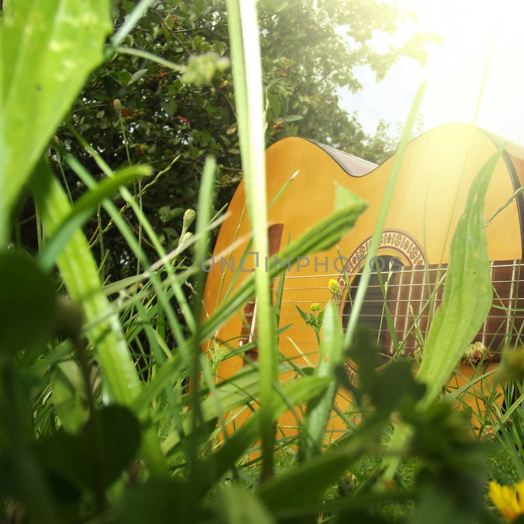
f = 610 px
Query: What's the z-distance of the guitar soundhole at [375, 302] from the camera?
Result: 47.7 centimetres
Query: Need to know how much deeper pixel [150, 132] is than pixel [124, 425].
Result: 47.9 centimetres
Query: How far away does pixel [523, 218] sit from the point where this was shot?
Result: 38.9 centimetres
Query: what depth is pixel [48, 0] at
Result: 12.1 centimetres
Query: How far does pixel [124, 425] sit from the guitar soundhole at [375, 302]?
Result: 37.3 centimetres
